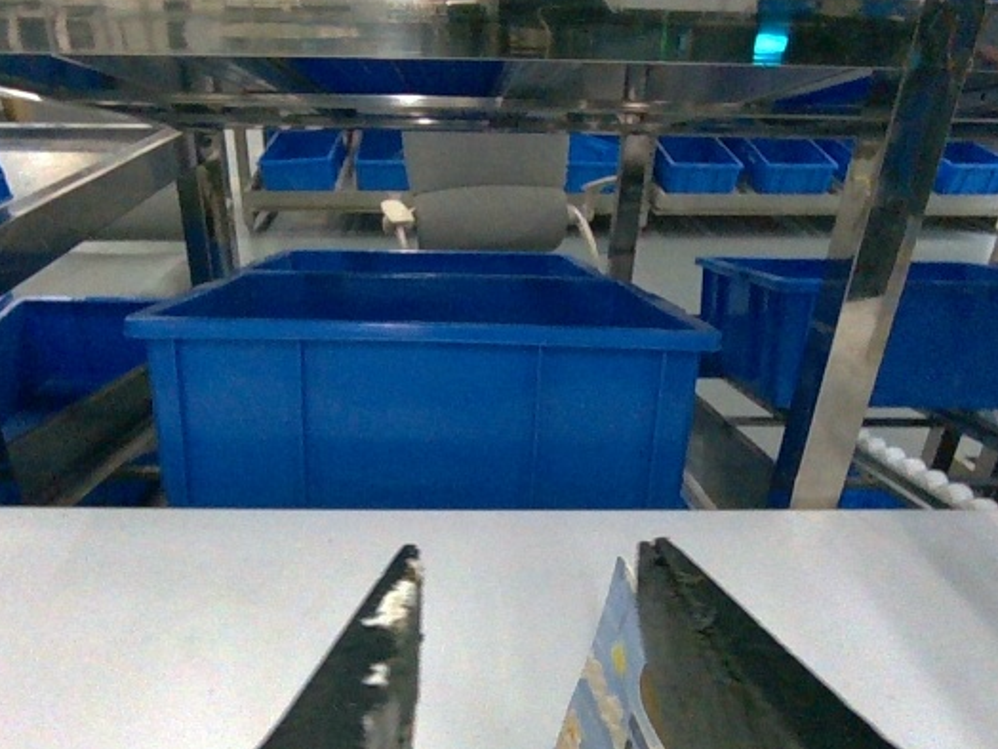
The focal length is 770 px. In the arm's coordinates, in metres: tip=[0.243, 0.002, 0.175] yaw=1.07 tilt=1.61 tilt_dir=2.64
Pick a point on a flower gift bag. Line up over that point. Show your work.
Flower gift bag: at (602, 744)
Where the gripper would land: below the image
Error right in the image ≈ 0.049 m
Error up in the image ≈ 0.124 m
Image right, in the arm's axes = (cos(yaw), sin(yaw)) = (cos(1.07), sin(1.07)) = (0.480, 0.877)
Image up, in the arm's axes = (-sin(yaw), cos(yaw)) = (-0.877, 0.480)
Move = error right × image right + error up × image up = 0.049 × (0.480, 0.877) + 0.124 × (-0.877, 0.480) = (-0.085, 0.102) m
New position = tip + move = (0.243, 0.002) + (-0.085, 0.102) = (0.158, 0.104) m
Length of the move = √((-0.085)² + 0.102²) = 0.133 m
Lined up before moving (within 0.02 m)? 0.133 ≥ 0.02, so no
